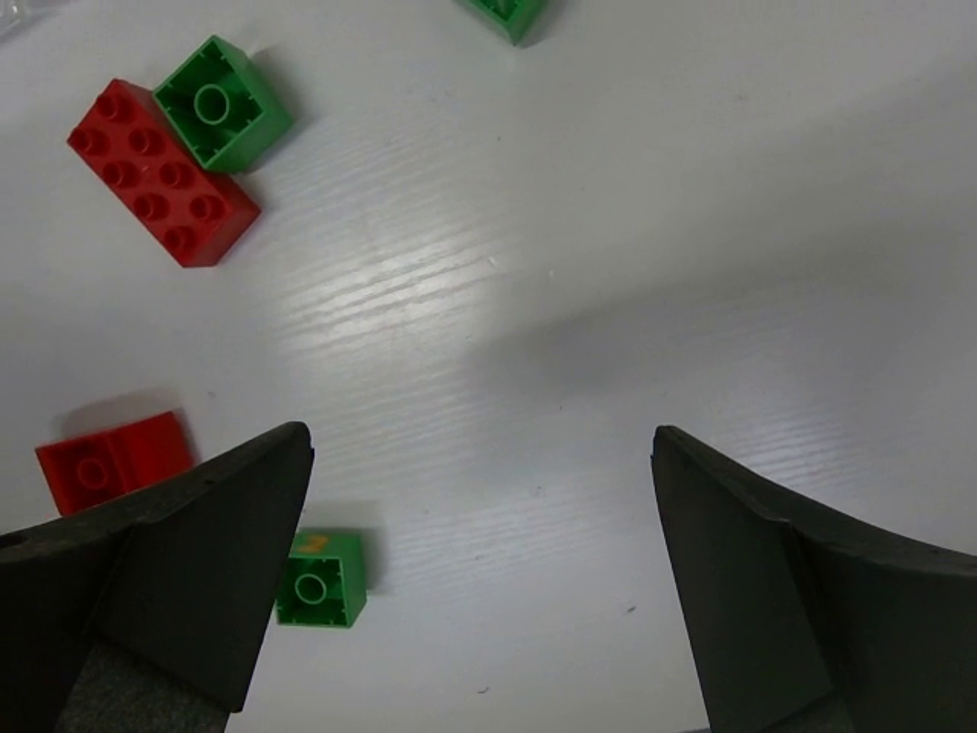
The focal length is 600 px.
Q1. What would you say the width of the green brick seen at (219, 103) is (cm)?
A1. 3.5cm

